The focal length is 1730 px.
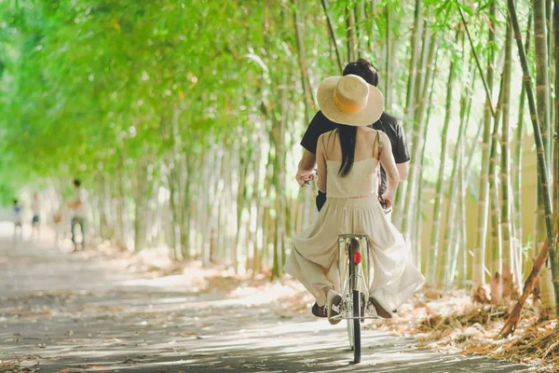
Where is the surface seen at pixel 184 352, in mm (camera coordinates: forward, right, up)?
(11891, -658, -1139)

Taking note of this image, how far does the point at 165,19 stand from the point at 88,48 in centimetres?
668

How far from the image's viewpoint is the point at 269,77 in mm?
21734

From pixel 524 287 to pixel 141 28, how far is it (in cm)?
1058

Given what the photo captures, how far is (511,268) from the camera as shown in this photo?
1432cm

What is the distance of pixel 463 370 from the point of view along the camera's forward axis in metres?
9.89

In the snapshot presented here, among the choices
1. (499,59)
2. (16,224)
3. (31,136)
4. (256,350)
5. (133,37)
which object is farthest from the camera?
(16,224)

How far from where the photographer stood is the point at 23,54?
103 ft

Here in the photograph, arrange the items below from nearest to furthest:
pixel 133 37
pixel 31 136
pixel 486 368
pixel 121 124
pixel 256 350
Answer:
1. pixel 486 368
2. pixel 256 350
3. pixel 133 37
4. pixel 121 124
5. pixel 31 136

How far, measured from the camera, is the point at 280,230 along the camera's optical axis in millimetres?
23172

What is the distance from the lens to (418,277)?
35.3ft

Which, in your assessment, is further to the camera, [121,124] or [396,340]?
[121,124]

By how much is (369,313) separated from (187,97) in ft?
53.1

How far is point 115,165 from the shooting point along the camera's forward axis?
159 feet

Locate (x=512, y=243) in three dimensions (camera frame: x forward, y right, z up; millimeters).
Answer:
(15172, 2050, -503)

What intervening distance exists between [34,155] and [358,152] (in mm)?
40773

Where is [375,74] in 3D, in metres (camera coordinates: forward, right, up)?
(11.10, 0.62, 0.72)

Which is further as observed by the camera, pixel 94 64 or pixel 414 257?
pixel 94 64

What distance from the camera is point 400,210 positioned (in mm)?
16219

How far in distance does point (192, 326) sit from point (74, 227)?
30.1 meters

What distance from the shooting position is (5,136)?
50.7 m

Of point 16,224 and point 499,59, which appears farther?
point 16,224

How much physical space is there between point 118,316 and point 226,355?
5.93 metres
